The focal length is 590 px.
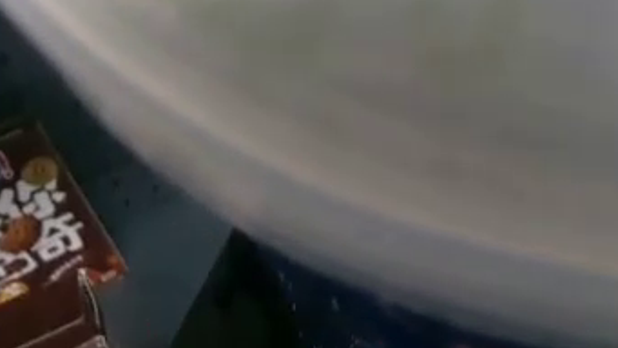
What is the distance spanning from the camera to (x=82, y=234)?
1.366 feet

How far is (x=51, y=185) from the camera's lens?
38.3 centimetres

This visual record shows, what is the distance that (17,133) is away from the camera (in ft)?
1.157

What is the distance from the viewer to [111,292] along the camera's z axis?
1.474ft

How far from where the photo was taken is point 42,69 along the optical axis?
1.310ft

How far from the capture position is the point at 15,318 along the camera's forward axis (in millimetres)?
250

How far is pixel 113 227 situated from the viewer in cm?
49.3

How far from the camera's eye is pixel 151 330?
424 millimetres

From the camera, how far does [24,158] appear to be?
36.3cm
